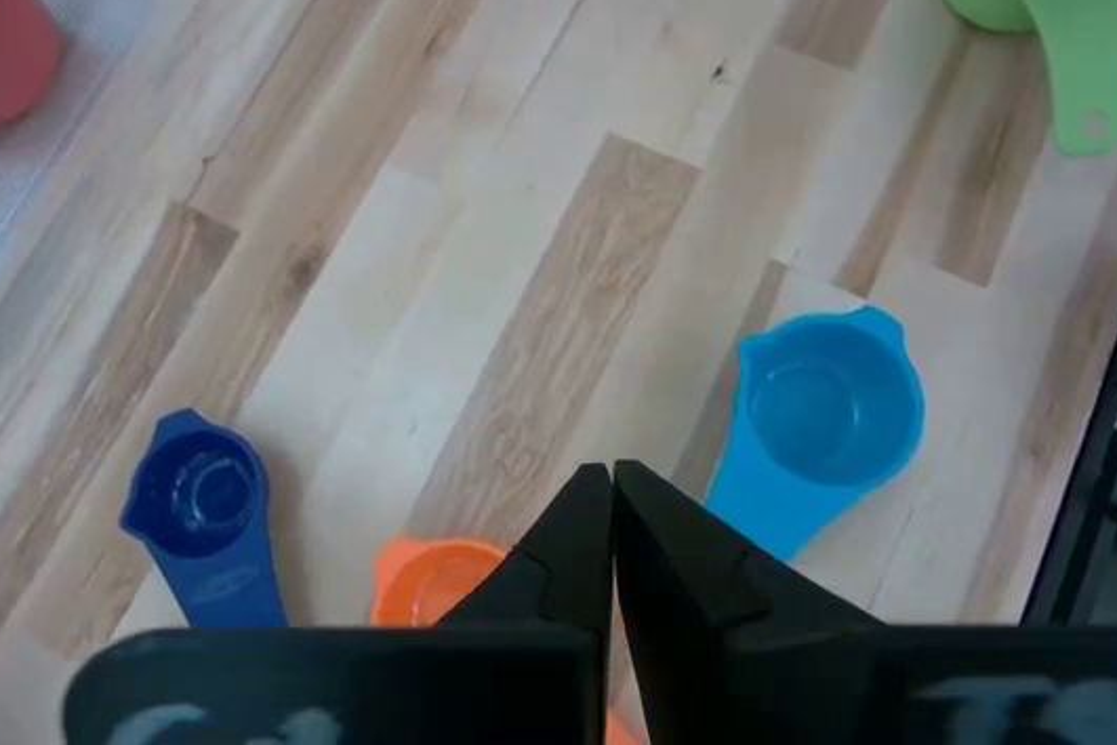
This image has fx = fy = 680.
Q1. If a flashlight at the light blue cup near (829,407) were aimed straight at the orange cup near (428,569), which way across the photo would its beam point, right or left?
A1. left

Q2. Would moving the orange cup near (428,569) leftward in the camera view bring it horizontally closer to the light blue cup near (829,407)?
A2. no

